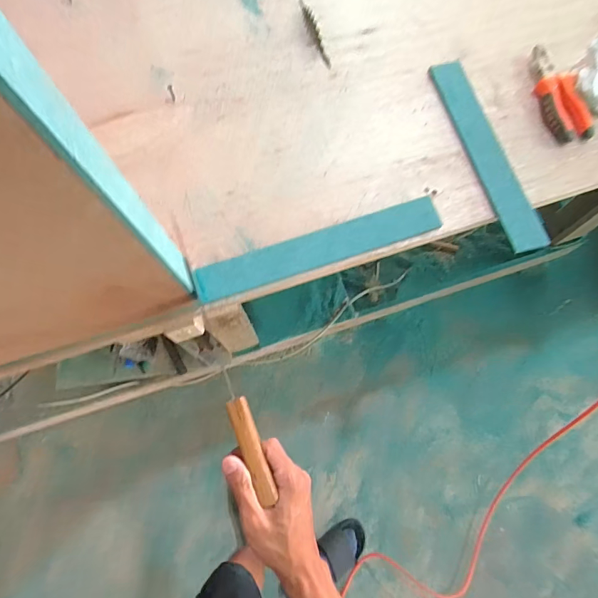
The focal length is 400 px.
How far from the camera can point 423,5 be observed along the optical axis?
2.326ft

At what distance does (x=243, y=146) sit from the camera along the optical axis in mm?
629

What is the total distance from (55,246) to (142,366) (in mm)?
877

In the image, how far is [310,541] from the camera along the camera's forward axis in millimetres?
405

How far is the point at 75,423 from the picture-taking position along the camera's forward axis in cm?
125.1

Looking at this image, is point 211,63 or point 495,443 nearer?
point 211,63

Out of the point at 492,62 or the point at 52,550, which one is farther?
the point at 52,550

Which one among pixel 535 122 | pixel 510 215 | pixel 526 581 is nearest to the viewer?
pixel 510 215

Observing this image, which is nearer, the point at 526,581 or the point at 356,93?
the point at 356,93

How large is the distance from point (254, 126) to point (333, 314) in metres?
0.64

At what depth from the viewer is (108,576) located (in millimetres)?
1182

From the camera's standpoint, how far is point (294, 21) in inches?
27.43

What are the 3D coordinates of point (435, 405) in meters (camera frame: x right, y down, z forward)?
(0.442, 0.348, 1.294)

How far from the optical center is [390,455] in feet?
4.09

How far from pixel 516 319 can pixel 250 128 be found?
4.309ft

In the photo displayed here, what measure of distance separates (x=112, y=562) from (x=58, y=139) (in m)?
1.37

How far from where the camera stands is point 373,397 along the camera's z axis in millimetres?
1298

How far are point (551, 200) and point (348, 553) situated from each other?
41.12 inches

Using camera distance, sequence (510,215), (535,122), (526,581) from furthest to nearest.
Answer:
1. (526,581)
2. (535,122)
3. (510,215)

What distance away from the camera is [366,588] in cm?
112.6

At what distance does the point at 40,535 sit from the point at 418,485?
1160 mm

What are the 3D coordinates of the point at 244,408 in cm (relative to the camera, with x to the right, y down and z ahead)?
(-6.1, 12.2, 44.3)

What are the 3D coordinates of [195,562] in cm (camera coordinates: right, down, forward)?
(-30.1, 77.0, 116.1)
